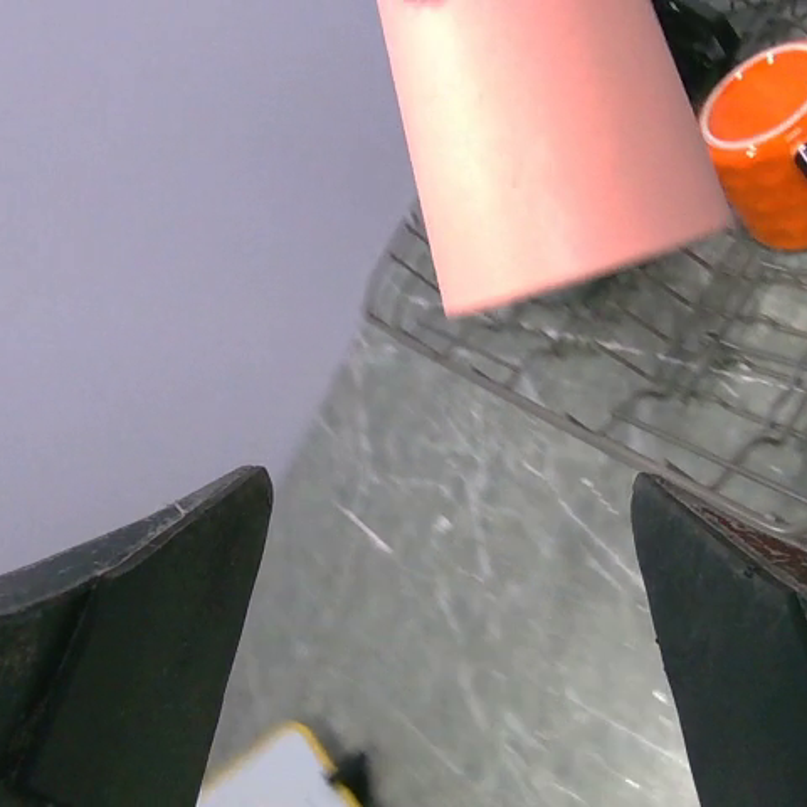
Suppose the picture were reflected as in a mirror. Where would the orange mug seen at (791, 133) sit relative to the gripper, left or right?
left
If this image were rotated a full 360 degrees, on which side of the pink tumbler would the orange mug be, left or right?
right
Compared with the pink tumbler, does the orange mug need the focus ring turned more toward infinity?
yes
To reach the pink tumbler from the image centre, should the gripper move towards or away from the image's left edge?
away from
